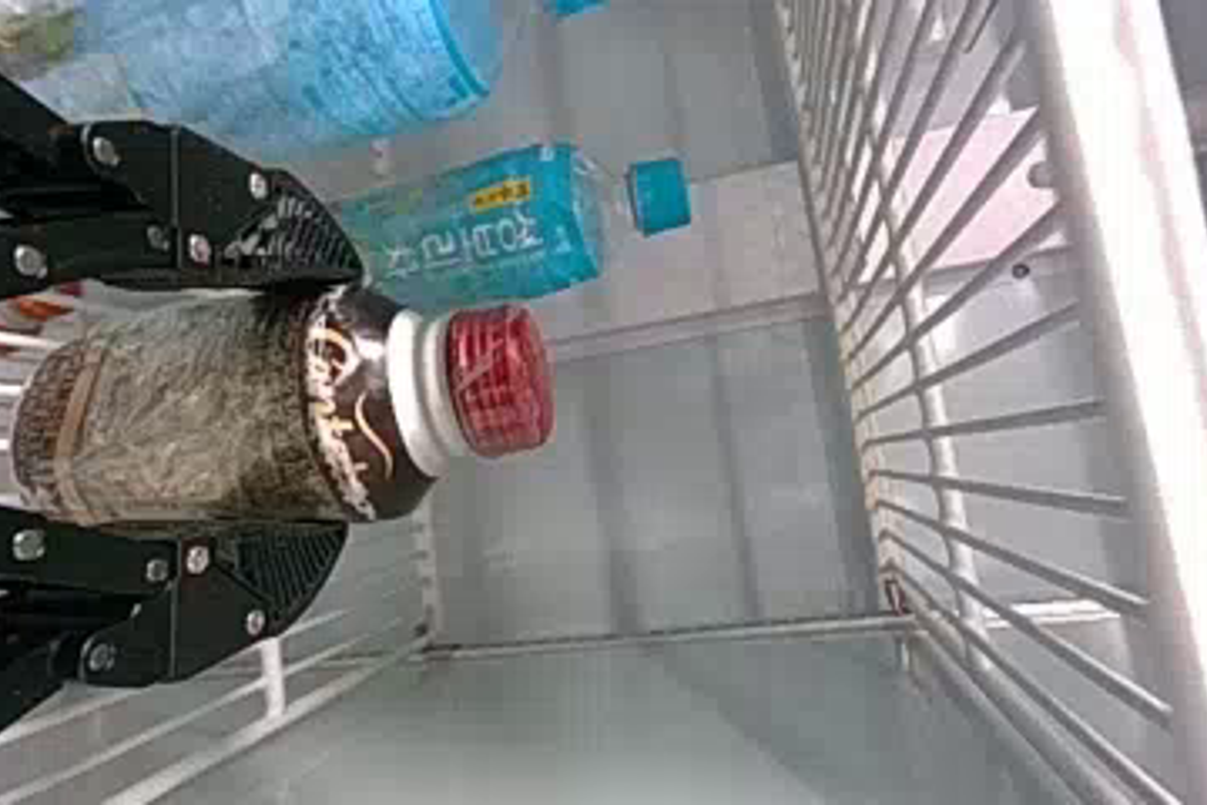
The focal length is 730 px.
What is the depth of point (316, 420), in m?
0.161
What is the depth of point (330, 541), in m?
0.168
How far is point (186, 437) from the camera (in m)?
0.166
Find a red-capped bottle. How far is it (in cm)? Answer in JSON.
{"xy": [276, 407], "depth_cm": 16.1}
